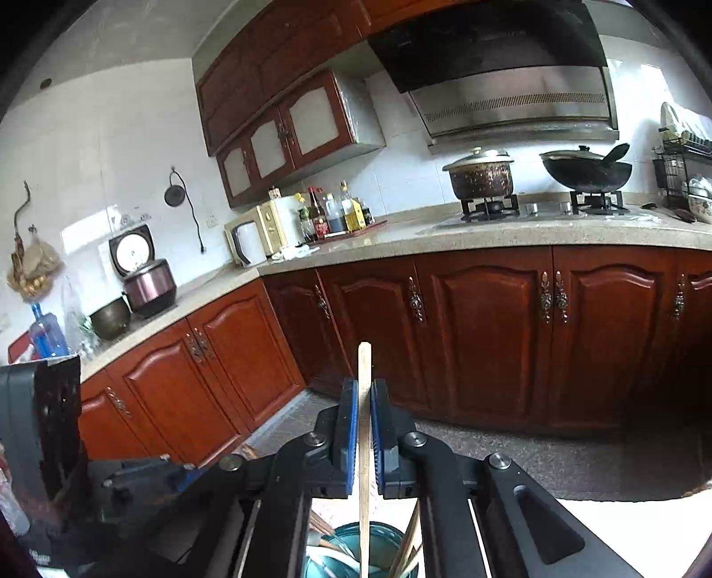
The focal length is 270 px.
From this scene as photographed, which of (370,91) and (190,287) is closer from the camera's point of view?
(370,91)

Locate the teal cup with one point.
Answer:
[352, 556]

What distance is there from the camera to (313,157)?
1132 mm

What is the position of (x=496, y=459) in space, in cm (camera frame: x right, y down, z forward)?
(4.3, 4.6, 7.0)

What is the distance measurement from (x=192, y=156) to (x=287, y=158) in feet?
2.71

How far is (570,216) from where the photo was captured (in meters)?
0.54

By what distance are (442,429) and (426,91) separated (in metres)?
1.44

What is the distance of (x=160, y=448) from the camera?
836mm

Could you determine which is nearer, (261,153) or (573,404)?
(573,404)

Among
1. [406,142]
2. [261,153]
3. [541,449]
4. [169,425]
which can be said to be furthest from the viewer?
[261,153]

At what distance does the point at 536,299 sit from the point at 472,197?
1.312ft

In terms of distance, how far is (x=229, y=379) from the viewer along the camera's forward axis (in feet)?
3.74

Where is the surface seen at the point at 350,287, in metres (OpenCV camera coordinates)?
(-0.034, -0.094, 0.990)

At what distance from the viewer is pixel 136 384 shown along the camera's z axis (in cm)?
78.7

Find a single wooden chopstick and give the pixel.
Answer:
(365, 445)

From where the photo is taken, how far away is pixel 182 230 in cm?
140.1

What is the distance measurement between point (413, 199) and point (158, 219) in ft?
4.92

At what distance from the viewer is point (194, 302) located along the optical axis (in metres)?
1.00

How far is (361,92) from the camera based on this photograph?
1014mm
